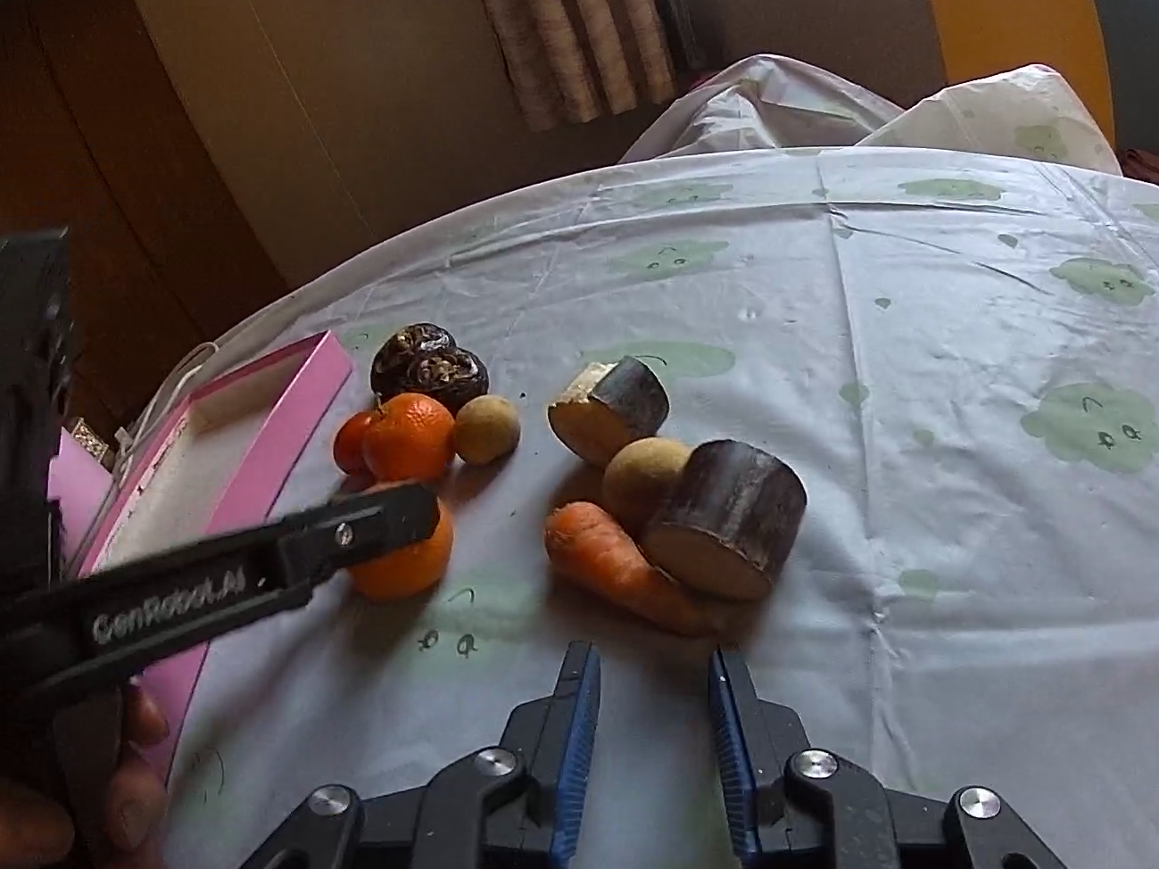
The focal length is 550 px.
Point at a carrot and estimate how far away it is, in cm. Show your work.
Pixel: (588, 550)
Edge pixels: (552, 512), (671, 631)
Span in pixels = sqrt((671 - 552)**2 + (631 - 512)**2) = 168 px
True span ~ 4.7 cm
Depth = focal length * true span / span in pixels = 550 * 4.7 / 168 = 15.4 cm
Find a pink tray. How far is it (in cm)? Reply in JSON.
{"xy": [211, 473], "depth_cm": 27.9}
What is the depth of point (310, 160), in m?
1.065
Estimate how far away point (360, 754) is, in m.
0.138
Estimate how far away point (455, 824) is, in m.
0.063
